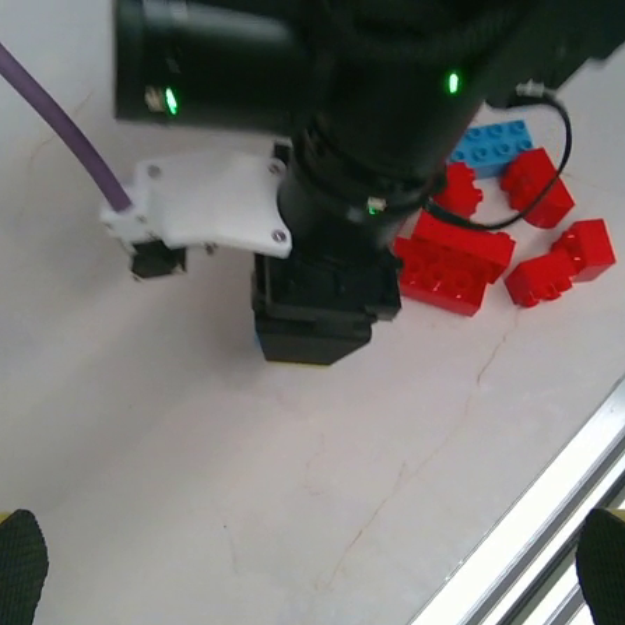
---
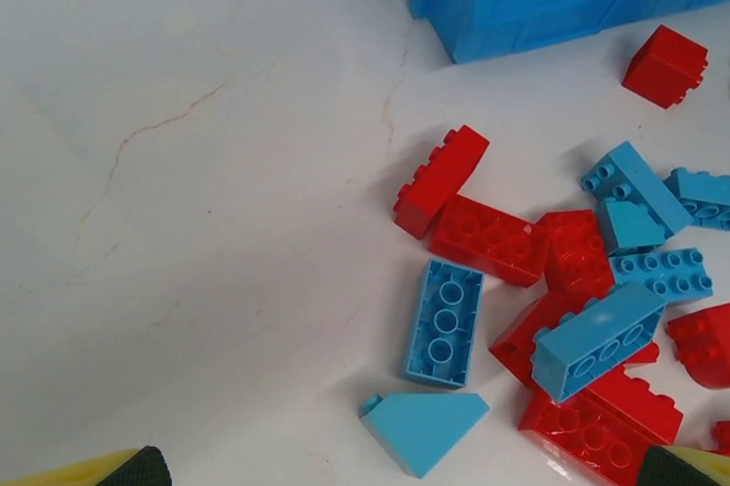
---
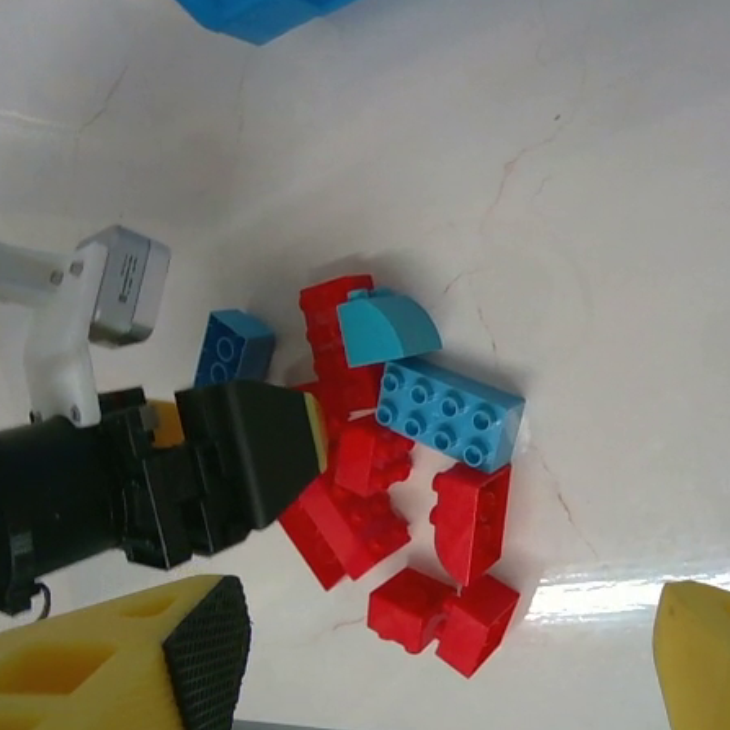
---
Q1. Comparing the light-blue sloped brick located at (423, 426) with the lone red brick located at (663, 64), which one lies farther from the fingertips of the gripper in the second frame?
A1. The lone red brick.

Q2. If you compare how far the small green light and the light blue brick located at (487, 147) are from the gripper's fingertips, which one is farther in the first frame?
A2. The light blue brick.

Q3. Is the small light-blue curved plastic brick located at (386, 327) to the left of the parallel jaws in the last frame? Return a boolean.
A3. True

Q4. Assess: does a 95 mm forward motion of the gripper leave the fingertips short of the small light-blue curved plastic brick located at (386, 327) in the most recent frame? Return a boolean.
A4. True

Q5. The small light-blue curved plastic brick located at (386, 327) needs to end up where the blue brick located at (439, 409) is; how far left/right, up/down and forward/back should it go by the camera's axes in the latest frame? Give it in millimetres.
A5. 23 mm to the right; 35 mm down; 2 mm forward.

